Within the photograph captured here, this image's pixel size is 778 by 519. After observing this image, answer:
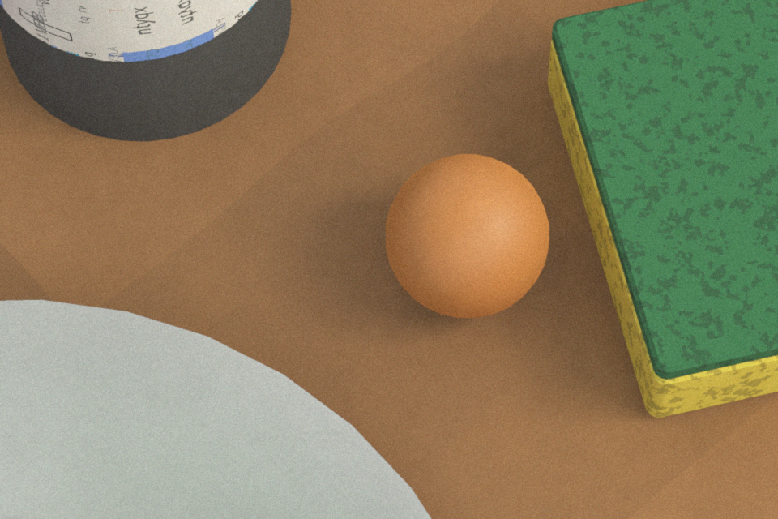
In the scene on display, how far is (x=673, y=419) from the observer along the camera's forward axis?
63.4cm

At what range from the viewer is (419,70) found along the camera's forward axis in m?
0.68

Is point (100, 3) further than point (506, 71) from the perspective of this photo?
No

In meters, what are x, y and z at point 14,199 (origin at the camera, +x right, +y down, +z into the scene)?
(-0.095, -0.015, 0.663)

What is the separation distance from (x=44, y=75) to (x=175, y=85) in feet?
0.11

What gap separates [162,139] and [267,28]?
0.04m

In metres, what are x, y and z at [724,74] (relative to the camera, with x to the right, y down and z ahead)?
(0.082, -0.045, 0.643)

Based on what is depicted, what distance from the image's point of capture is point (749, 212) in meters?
0.63

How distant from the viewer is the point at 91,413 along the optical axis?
624 millimetres

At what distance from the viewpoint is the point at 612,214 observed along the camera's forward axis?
2.055 ft

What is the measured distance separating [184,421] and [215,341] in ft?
0.07

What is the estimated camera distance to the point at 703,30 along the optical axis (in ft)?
2.13

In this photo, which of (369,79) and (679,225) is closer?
(679,225)

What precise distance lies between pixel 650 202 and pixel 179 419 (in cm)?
12.4

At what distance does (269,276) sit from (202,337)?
0.03m

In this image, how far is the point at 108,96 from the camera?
2.135 feet

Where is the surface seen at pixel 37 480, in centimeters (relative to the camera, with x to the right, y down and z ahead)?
(-8.3, 5.2, 62.2)

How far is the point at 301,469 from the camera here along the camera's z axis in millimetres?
615

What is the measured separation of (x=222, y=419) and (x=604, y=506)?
0.306 ft

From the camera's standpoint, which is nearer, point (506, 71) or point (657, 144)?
point (657, 144)

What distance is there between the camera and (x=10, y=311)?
2.074 feet
